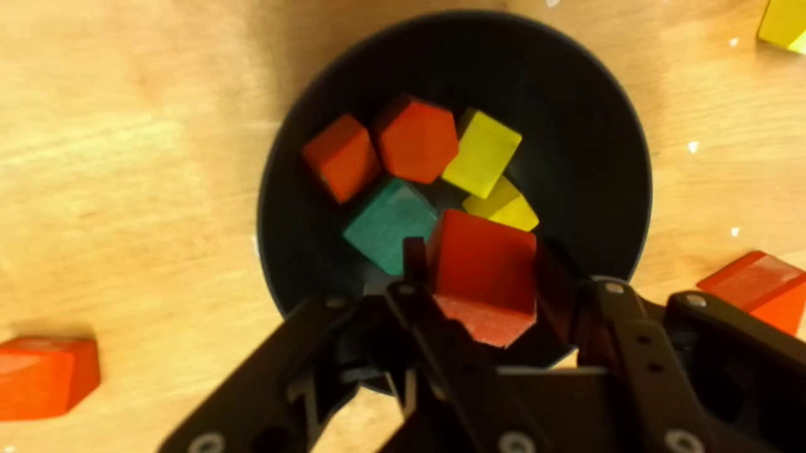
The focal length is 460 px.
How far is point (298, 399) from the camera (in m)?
0.091
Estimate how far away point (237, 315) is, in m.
0.263
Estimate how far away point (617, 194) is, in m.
0.210
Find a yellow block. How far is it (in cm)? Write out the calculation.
Location: (491, 140)
Edges: (460, 187), (496, 120)
Span in pixels = sqrt((496 - 460)^2 + (187 - 120)^2) = 76 px
Real span ≈ 3.7 cm
Distance = focal length * real span / span in pixels = 460 * 3.7 / 76 = 22.4 cm
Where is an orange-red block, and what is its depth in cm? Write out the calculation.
Location: (48, 365)
Edges: (50, 338), (50, 416)
Span in pixels = 416 - 338 = 78 px
Real span ≈ 4.0 cm
Distance = focal length * real span / span in pixels = 460 * 4.0 / 78 = 23.6 cm
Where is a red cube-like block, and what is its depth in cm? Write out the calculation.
Location: (415, 128)
Edges: (375, 126), (455, 155)
Span in pixels = sqrt((455 - 375)^2 + (155 - 126)^2) = 85 px
Real span ≈ 4.0 cm
Distance = focal length * real span / span in pixels = 460 * 4.0 / 85 = 21.6 cm
